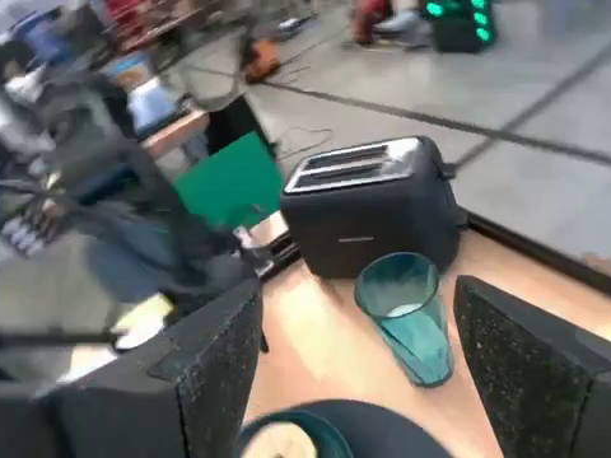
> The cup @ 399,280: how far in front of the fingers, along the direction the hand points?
About 31.6 centimetres.
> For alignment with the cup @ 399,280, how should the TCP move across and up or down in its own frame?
7.8 centimetres to the right, 16.2 centimetres down.
